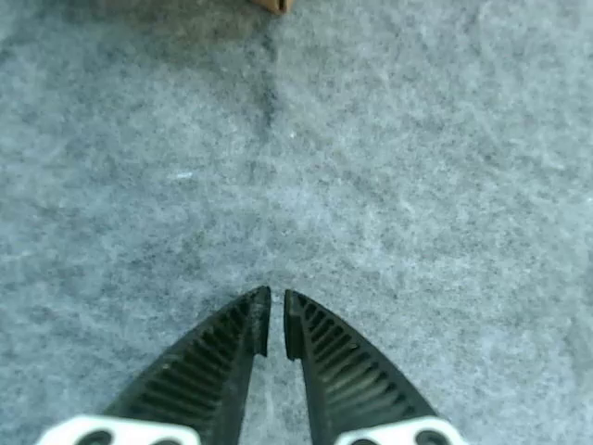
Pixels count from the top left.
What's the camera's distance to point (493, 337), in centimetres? 13.9 centimetres
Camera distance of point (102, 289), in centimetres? 12.7 centimetres
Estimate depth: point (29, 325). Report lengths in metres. 0.124 metres
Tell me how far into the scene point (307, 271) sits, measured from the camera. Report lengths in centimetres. 13.4 centimetres
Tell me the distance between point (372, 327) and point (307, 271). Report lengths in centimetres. 2.8 centimetres
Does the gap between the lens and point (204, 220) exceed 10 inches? no
